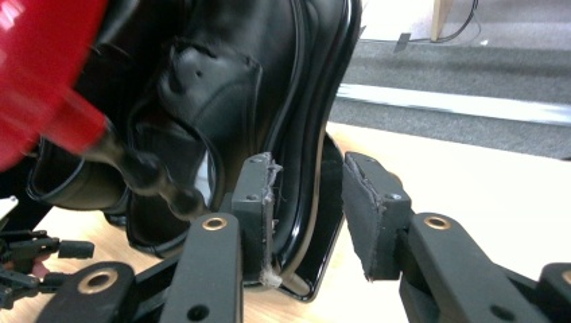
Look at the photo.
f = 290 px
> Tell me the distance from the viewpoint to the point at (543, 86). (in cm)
The camera is 107.7 cm from the point at (543, 86).
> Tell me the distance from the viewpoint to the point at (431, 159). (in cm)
The camera is 36.3 cm from the point at (431, 159).
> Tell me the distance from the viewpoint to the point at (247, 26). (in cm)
The camera is 20.9 cm from the point at (247, 26).
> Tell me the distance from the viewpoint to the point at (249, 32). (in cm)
The camera is 20.8 cm from the point at (249, 32).
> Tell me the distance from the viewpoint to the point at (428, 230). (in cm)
The camera is 6.6 cm from the point at (428, 230).
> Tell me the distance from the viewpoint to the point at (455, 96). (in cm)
The camera is 117.3 cm from the point at (455, 96).
